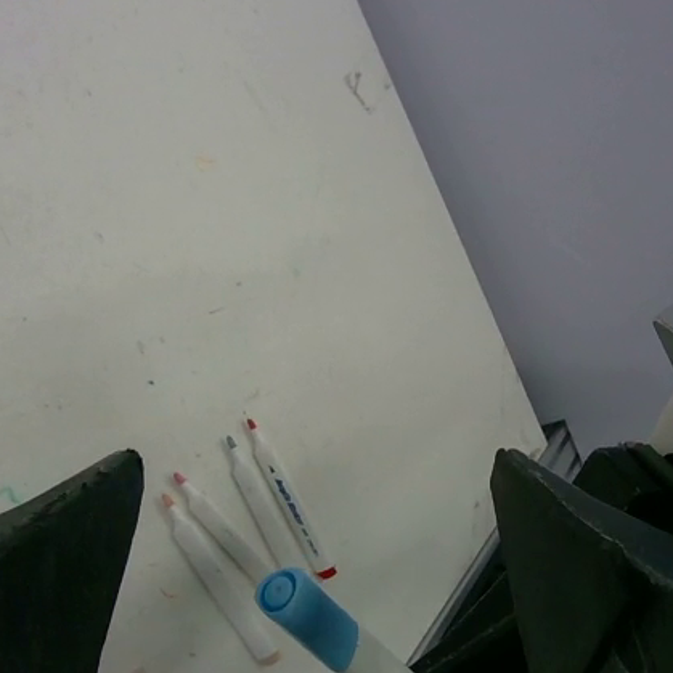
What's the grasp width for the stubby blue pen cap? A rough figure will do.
That'd be about 0.01 meters.
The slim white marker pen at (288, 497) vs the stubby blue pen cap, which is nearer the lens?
Closer: the stubby blue pen cap
